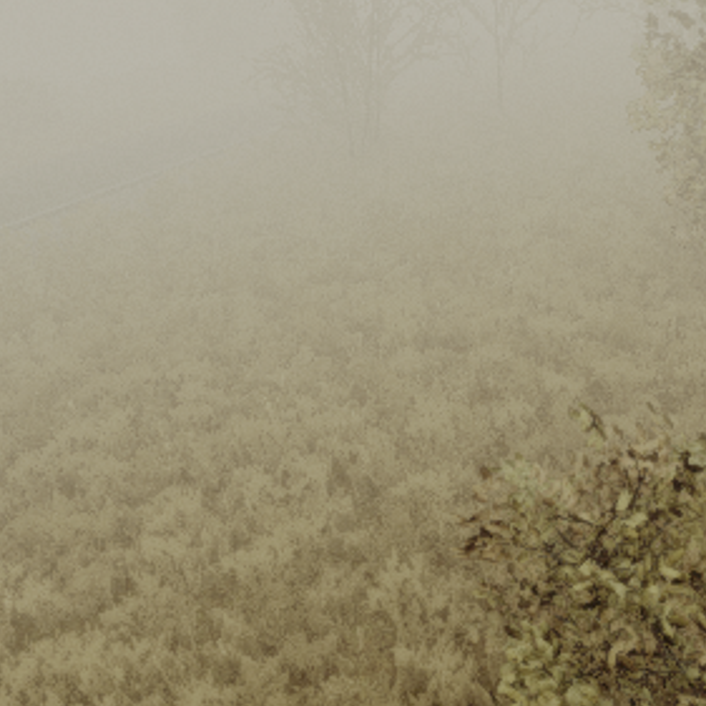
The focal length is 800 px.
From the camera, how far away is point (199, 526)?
25.9ft

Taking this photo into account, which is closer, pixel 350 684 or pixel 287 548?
pixel 350 684

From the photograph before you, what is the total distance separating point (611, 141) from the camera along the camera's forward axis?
20040 mm

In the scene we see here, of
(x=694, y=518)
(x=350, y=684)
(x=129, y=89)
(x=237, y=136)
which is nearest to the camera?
(x=694, y=518)

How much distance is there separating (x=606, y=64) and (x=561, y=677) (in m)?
34.7

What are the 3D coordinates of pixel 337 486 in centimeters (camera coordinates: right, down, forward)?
(-11, 130, 837)

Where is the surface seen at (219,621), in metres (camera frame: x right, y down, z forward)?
(-1.04, 2.15, 7.00)

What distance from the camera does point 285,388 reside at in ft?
34.5

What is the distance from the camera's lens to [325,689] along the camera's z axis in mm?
5975

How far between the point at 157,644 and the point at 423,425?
3.24m

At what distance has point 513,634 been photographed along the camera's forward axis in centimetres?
441

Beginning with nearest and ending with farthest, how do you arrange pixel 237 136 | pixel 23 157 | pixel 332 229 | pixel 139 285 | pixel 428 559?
1. pixel 428 559
2. pixel 139 285
3. pixel 332 229
4. pixel 237 136
5. pixel 23 157

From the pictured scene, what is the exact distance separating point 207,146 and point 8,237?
426 inches

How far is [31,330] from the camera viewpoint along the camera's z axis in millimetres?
13838

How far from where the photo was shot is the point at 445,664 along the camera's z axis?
577 cm

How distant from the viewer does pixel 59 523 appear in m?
7.72

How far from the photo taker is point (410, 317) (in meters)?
10.5

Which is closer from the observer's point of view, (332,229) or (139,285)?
(139,285)

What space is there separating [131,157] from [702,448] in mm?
25629

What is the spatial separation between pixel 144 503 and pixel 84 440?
4.61ft

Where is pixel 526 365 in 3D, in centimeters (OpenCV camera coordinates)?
(196, 11, 889)
